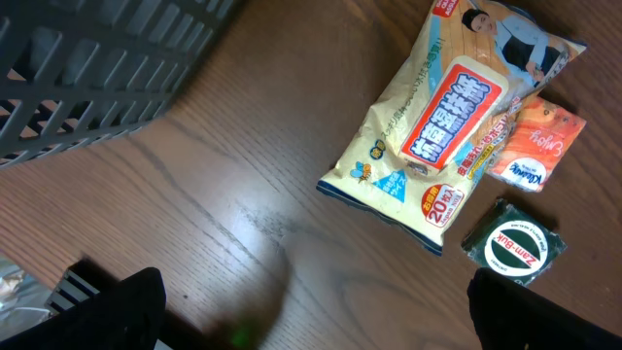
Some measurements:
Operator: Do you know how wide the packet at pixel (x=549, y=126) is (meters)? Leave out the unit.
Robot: 0.048
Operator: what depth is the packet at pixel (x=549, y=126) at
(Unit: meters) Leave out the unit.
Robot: 0.264
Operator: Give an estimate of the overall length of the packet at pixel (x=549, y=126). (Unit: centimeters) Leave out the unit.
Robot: 7.4
